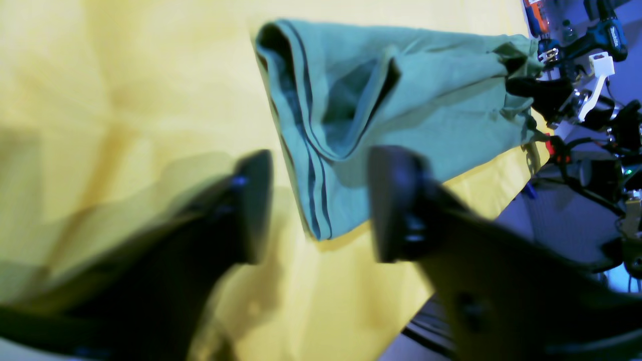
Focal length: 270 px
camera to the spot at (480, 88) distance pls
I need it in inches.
14.4 inches

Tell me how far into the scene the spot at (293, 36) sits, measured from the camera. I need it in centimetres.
15.4 centimetres

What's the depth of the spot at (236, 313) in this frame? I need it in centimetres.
12.9 centimetres

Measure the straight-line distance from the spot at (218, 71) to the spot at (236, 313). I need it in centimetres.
12.1 centimetres

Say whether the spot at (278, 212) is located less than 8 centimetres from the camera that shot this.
No

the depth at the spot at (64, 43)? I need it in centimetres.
9.8 centimetres

